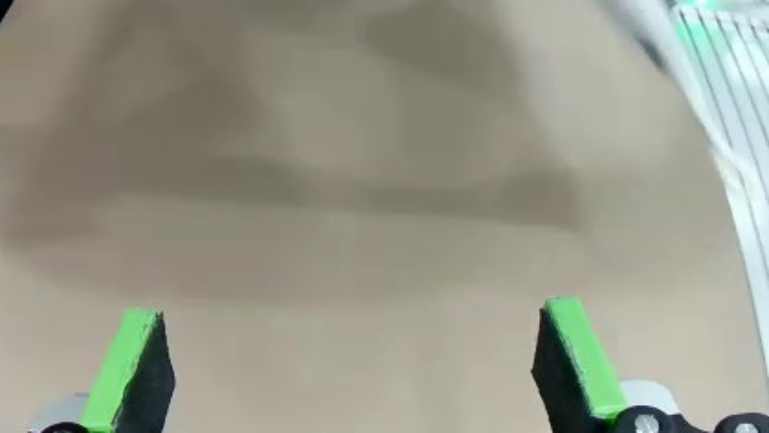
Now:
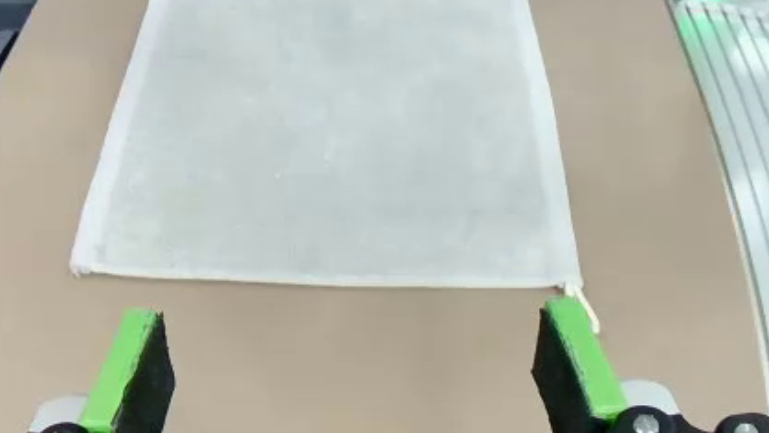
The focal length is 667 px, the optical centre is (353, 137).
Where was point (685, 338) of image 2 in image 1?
[683, 327]
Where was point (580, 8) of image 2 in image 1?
[578, 1]
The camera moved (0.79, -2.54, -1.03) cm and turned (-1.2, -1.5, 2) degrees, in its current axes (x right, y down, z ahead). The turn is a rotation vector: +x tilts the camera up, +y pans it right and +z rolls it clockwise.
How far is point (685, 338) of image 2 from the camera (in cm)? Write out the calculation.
Same point in image 1: (683, 327)
Lens distortion: too large to triangulate
Depth by eye ≈ 39.0 cm
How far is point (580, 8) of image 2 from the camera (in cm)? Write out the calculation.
Same point in image 1: (578, 1)
Lens distortion: too large to triangulate
Depth by eye ≈ 57.5 cm
